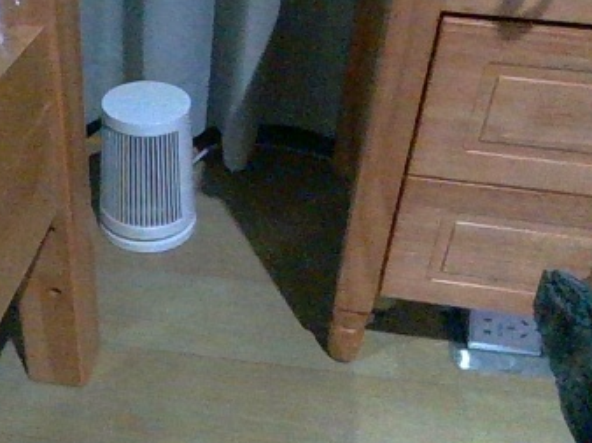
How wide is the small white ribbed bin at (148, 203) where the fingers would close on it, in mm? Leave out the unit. 115
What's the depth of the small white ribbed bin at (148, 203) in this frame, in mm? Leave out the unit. 910
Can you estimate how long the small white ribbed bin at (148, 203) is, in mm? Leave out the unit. 223
